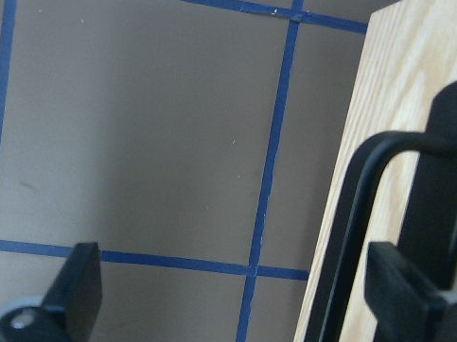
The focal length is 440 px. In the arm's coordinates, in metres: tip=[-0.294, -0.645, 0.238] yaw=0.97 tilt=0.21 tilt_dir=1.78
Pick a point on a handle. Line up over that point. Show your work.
Handle: pixel (353, 235)
Spot straight below the gripper: (180, 177)
Error right in the picture: about 0.035 m
Error up in the picture: about 0.012 m (as if seen from straight overhead; perspective puts the point's pixel below the landing spot)
Picture right, in the arm's axes = (cos(yaw), sin(yaw)) = (cos(0.97), sin(0.97)) = (0.565, 0.825)
Picture up, in the arm's axes = (-sin(yaw), cos(yaw)) = (-0.825, 0.565)
Move = error right * picture right + error up * picture up = 0.035 * (0.565, 0.825) + 0.012 * (-0.825, 0.565) = (0.010, 0.036) m
New position = tip + move = (-0.294, -0.645) + (0.010, 0.036) = (-0.284, -0.609) m
Distance to move = sqrt(0.010^2 + 0.036^2) = 0.037 m
Lined up before moving (within 0.02 m)? 0.037 >= 0.02, so no
